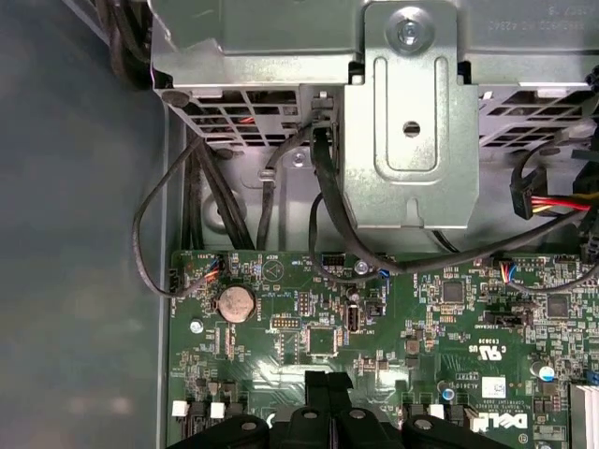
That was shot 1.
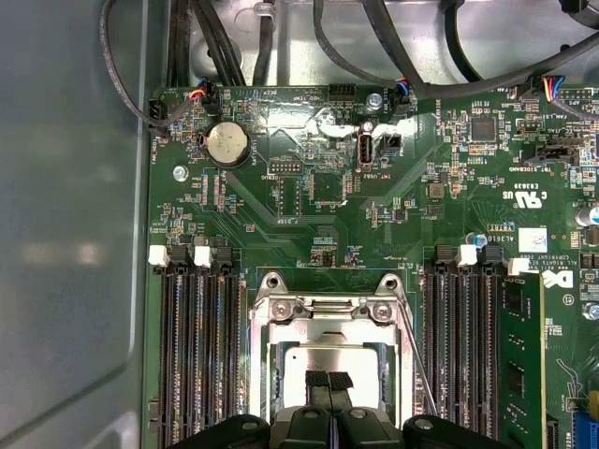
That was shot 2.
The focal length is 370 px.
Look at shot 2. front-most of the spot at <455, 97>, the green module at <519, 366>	green module at <519, 366>
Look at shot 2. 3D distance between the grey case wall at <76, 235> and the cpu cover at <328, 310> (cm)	10.6
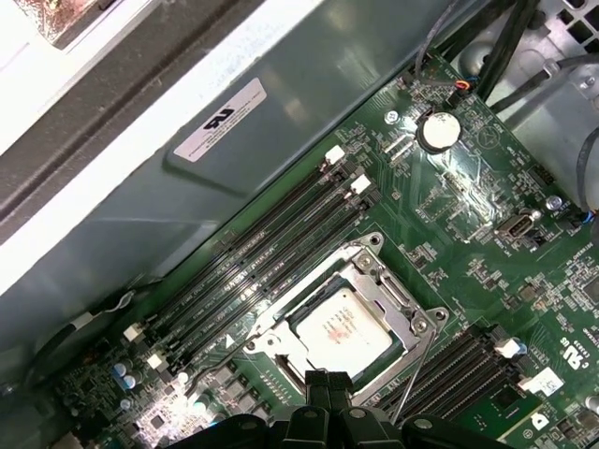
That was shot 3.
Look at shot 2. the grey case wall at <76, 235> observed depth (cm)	13.3
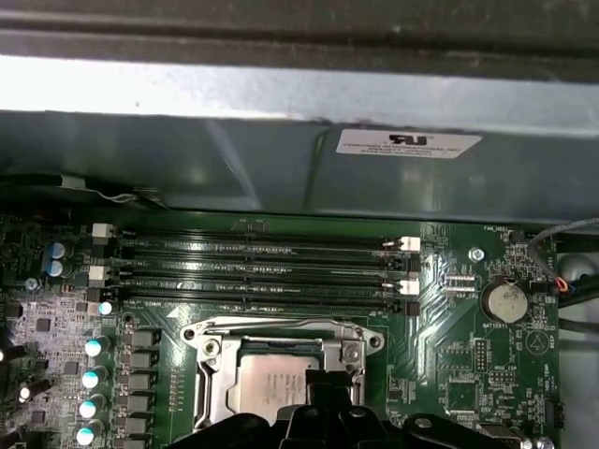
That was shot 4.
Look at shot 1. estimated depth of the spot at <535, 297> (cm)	20.7
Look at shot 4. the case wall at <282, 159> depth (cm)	10.1
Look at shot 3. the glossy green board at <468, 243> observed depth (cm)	20.6
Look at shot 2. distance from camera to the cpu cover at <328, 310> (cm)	16.9
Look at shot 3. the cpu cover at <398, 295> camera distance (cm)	20.2
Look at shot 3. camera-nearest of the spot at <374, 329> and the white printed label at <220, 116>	white printed label at <220, 116>
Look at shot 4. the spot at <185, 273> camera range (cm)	18.9
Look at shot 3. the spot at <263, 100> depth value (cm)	11.2
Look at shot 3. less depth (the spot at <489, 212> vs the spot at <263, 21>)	spot at <263, 21>
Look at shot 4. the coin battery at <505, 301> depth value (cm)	18.5
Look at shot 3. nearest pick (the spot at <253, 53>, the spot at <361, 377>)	spot at <253, 53>
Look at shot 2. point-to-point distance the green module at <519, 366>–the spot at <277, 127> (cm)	15.0
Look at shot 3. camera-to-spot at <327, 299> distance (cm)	20.4
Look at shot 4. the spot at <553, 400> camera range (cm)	18.5
